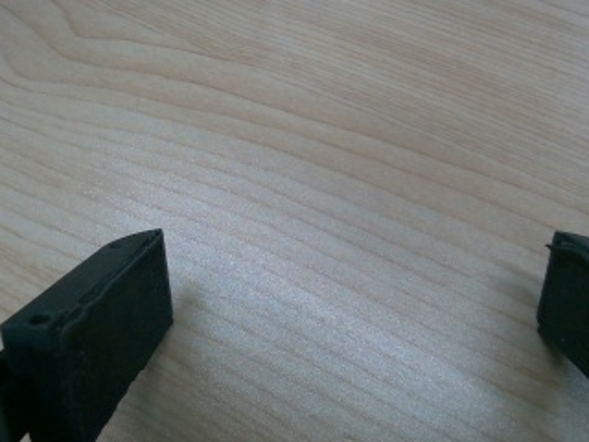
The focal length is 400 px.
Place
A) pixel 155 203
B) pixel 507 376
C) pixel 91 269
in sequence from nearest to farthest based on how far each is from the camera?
pixel 91 269 → pixel 507 376 → pixel 155 203

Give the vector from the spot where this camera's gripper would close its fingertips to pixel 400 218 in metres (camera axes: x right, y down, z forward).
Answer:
(0.015, -0.007, 0.003)

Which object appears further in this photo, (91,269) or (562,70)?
(562,70)

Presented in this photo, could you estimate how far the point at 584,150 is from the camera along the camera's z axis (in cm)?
12.0

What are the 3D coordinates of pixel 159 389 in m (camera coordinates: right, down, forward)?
(-0.033, 0.041, 0.099)

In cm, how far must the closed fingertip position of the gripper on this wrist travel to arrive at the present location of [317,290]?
1.6

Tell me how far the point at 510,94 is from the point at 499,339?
0.083 m

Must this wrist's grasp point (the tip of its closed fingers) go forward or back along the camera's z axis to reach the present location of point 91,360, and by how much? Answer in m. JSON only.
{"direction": "back", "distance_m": 0.048}

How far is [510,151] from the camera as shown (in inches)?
4.78

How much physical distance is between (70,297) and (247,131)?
0.081 metres

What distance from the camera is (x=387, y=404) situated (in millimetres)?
94

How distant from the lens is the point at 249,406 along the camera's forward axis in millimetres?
96

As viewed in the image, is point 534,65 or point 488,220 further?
point 534,65

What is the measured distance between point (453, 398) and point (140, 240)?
8.0 cm

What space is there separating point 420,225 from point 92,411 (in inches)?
3.47

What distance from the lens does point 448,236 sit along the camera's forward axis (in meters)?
0.111

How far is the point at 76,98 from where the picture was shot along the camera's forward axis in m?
0.142

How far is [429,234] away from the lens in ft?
0.366

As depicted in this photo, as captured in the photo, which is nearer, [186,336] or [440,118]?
[186,336]

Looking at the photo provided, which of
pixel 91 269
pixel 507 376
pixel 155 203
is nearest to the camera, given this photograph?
pixel 91 269

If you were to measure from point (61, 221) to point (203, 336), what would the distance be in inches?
2.23

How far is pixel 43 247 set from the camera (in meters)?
0.118

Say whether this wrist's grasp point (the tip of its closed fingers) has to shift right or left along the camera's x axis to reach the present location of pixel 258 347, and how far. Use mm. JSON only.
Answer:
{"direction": "left", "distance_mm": 24}

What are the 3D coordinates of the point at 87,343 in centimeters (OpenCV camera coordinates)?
(-3.1, 1.9, 6.3)

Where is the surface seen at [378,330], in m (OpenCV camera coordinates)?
(0.022, 0.028, 0.101)

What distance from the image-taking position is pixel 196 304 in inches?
4.25

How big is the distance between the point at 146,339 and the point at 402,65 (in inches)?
4.70
